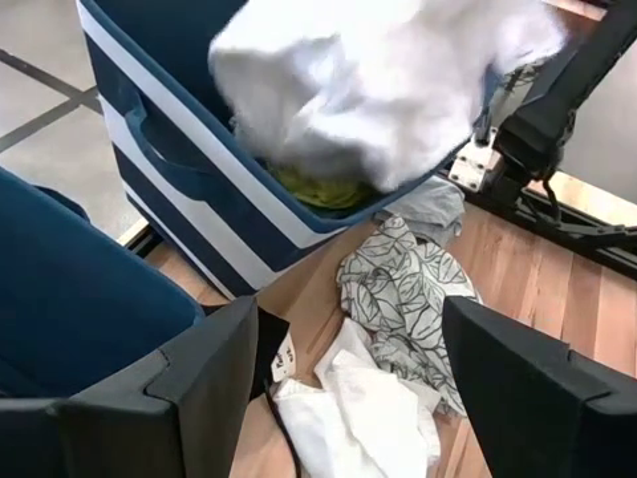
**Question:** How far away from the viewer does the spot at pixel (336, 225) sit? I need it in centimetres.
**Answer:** 28.4

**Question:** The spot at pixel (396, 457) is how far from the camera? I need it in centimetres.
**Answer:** 38.2

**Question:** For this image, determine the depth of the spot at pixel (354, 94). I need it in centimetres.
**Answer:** 28.9

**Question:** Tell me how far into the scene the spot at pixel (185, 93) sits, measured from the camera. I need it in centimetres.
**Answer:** 28.6

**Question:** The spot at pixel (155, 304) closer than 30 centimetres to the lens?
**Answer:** yes

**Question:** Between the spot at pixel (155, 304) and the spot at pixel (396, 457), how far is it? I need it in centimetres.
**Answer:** 27.0

